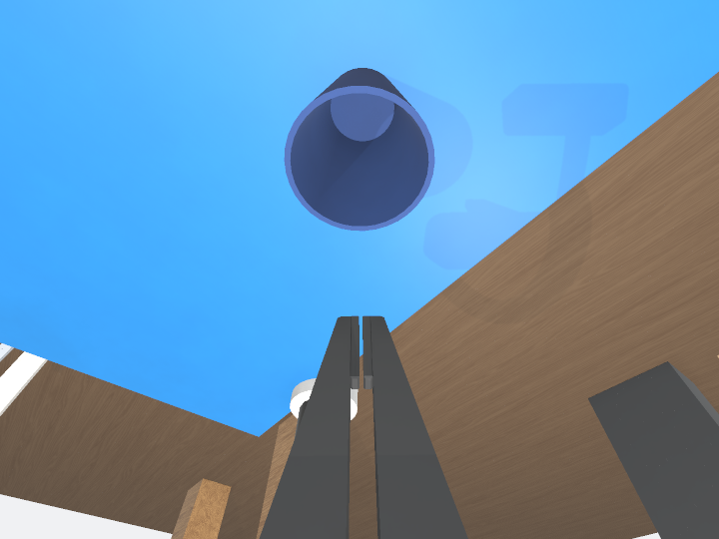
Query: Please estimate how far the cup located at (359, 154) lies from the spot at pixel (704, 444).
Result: 212.8 centimeters
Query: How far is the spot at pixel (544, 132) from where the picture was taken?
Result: 27.5 centimeters
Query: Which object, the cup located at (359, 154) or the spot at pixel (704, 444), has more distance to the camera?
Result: The spot at pixel (704, 444)
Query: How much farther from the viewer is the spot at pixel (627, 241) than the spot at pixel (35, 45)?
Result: 113.9 centimeters
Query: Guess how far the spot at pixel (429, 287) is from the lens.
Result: 37.4 centimeters
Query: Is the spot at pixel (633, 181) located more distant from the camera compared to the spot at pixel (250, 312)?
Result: Yes
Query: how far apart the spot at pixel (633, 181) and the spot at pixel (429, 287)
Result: 125.7 centimeters
